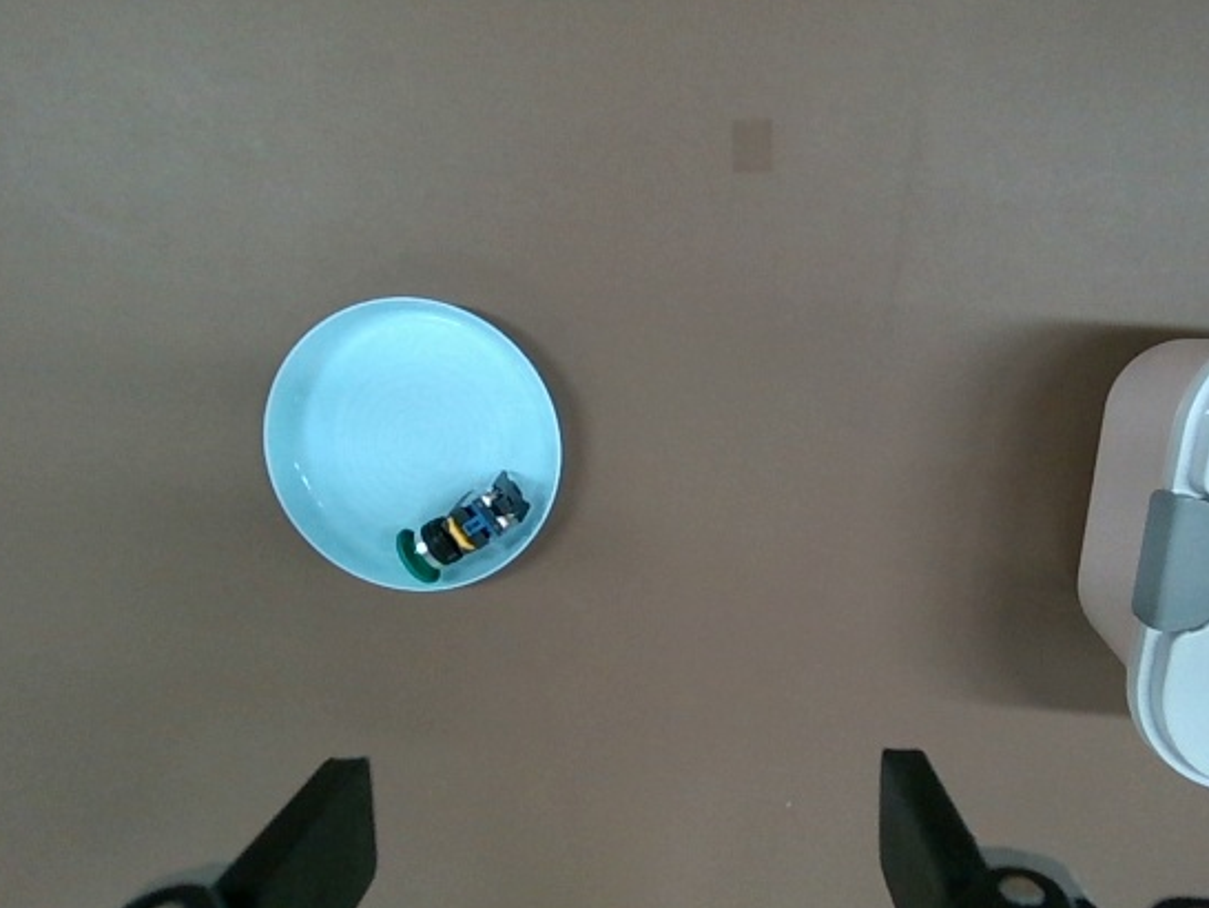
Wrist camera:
Give a pixel on a blue plate, and its distance along the optical axis in centimetres. If something is missing from the image, reply 'none'.

column 381, row 426, 54.0 cm

